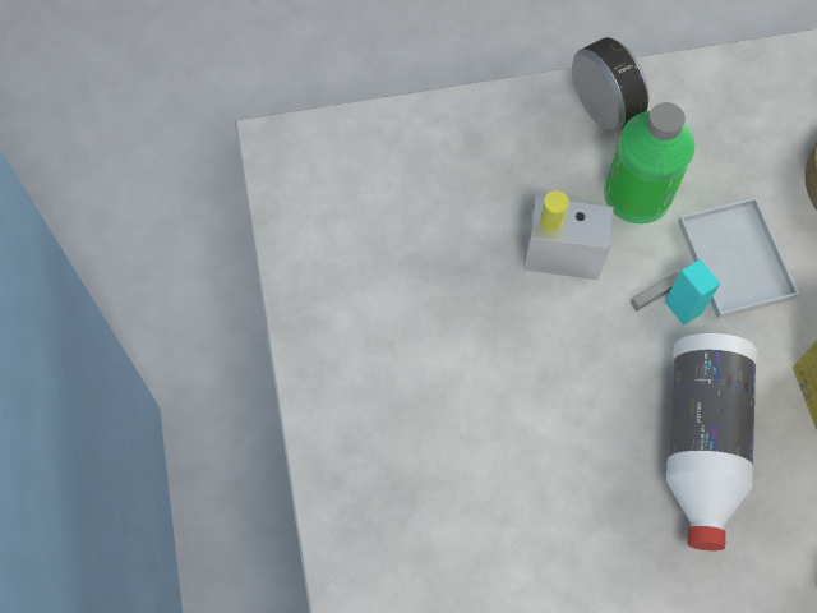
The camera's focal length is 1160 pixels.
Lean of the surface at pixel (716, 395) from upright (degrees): 82
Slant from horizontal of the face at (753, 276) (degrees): 0
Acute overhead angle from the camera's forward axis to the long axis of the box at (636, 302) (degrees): 58
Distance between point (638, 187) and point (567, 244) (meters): 0.087
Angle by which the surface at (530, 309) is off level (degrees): 0
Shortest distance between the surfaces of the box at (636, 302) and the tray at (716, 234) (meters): 0.021
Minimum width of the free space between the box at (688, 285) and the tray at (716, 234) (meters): 0.012
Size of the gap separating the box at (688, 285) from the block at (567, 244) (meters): 0.063
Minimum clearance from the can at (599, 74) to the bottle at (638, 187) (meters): 0.021
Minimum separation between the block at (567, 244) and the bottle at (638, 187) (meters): 0.030
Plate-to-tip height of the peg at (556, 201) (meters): 0.037
